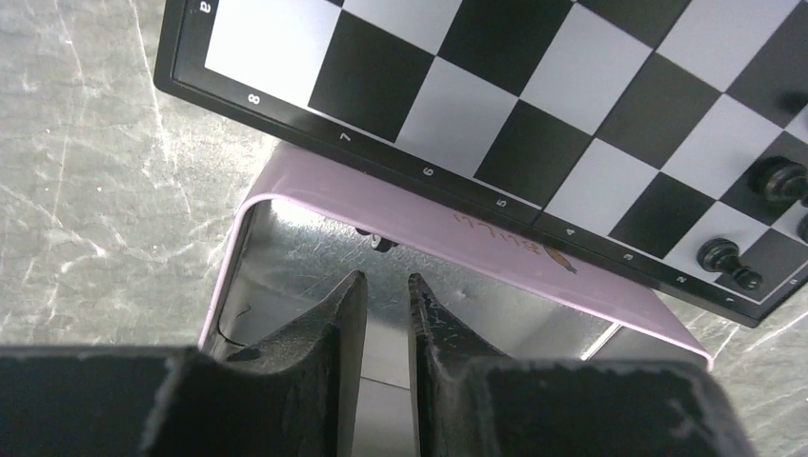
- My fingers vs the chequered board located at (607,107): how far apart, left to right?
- right: 76 millimeters
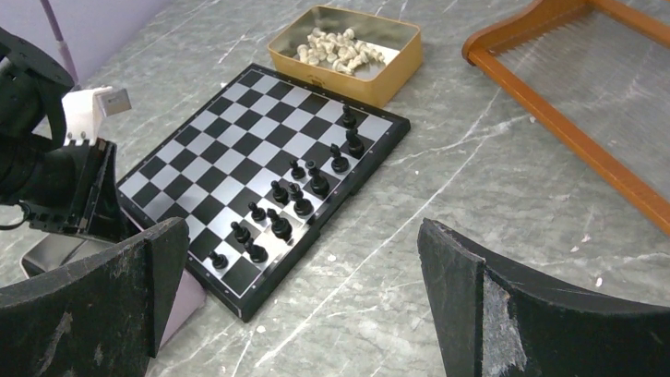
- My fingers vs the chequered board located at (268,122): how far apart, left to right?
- left: 60 millimeters
